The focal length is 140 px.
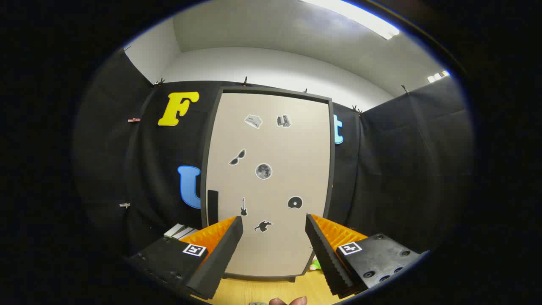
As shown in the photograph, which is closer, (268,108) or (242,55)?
(268,108)

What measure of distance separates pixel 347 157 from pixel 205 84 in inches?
51.67

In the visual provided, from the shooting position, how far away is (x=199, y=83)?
821 mm

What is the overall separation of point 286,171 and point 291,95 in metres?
0.276

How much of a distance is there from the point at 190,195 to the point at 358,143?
4.442 ft

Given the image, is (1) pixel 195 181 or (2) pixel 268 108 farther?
(1) pixel 195 181

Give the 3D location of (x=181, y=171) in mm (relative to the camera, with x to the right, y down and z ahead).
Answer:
(-578, 98, 724)

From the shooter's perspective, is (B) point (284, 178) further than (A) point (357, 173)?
No

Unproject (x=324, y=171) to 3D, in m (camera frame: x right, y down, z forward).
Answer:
(0.149, 0.045, 0.390)

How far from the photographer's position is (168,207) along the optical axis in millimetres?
667

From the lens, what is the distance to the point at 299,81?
1.100 m

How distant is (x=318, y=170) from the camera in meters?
0.389

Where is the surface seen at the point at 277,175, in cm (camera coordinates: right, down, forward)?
(1.1, 5.5, 37.5)

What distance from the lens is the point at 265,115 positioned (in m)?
0.385

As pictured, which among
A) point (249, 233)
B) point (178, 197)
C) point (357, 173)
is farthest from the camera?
point (357, 173)

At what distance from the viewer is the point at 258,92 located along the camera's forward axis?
0.393m

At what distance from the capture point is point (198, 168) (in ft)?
2.510

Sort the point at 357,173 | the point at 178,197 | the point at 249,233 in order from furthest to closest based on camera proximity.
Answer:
the point at 357,173 → the point at 178,197 → the point at 249,233

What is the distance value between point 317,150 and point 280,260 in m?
0.449

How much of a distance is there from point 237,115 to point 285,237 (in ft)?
1.465

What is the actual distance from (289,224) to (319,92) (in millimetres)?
1256

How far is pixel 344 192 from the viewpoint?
3.350 feet

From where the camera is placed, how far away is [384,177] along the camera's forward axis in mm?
816
